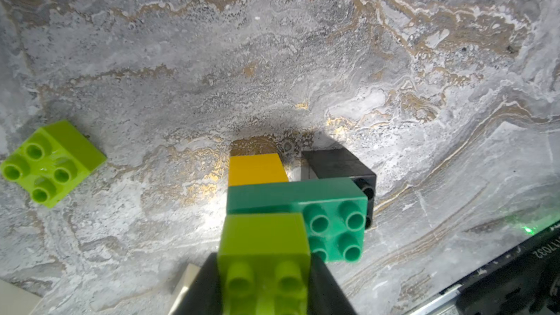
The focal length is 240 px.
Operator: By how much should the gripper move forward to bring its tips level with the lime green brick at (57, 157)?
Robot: 0.043 metres
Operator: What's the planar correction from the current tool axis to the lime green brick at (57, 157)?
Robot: left: 0.110 metres / up: 0.023 metres
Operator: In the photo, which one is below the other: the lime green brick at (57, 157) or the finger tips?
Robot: the finger tips
